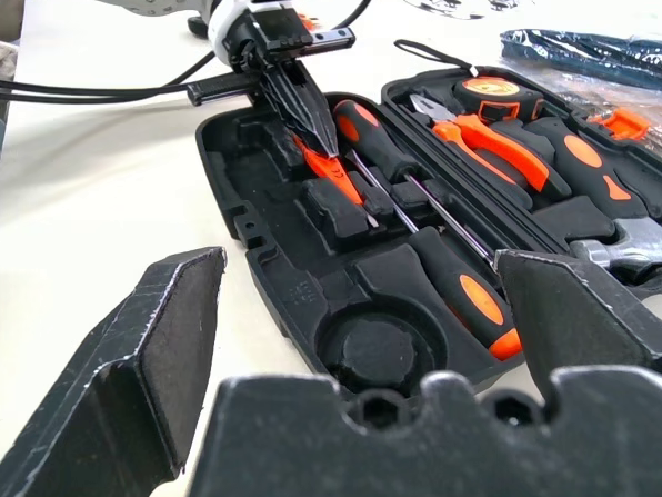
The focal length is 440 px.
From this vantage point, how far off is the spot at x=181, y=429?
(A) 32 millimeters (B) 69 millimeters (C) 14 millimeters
B
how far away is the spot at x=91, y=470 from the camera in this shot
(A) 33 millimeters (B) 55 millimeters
B
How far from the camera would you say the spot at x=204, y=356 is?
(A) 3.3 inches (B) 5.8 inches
A
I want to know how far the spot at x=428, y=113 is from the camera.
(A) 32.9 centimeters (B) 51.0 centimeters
A
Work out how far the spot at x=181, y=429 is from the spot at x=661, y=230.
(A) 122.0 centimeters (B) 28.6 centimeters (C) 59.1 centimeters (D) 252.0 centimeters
B
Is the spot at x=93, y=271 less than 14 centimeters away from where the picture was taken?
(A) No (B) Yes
A
